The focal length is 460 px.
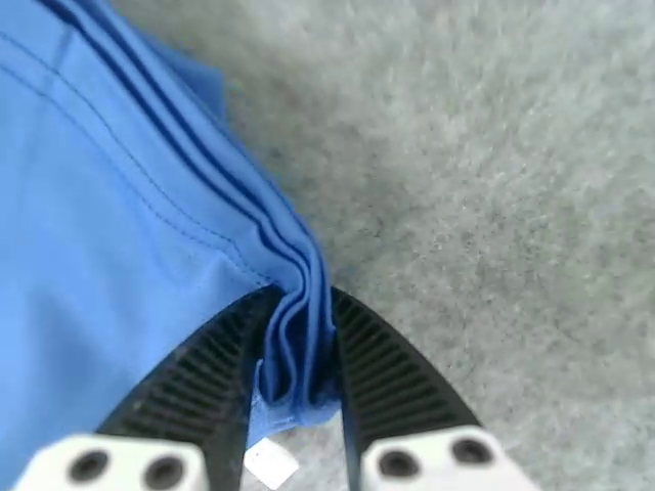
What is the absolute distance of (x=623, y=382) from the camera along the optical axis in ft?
0.472

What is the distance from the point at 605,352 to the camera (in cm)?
14.2

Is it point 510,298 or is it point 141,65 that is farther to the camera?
point 510,298

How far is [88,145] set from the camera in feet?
0.426

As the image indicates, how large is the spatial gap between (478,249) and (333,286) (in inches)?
1.74

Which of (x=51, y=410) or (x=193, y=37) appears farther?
(x=51, y=410)

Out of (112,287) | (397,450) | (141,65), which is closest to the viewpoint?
(397,450)

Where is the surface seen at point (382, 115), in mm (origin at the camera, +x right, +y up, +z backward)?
(17, 34, -127)

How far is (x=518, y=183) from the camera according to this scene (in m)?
0.130

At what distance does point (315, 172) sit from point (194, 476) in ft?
0.278

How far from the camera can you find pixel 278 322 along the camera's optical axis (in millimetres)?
121

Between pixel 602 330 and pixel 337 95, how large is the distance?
105mm

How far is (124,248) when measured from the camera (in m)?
0.135

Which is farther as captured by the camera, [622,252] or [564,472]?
[564,472]

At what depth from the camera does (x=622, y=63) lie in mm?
120

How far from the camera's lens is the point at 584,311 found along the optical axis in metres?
0.139

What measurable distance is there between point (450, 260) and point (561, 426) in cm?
6.8

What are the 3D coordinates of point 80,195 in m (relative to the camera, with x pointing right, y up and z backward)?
(-0.069, 0.013, -0.134)

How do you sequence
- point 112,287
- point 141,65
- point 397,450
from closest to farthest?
point 397,450
point 141,65
point 112,287

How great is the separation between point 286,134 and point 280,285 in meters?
0.043

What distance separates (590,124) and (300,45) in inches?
3.14

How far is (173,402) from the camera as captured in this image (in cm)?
8.8

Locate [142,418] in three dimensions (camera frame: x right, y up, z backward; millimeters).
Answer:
(-32, -32, -84)
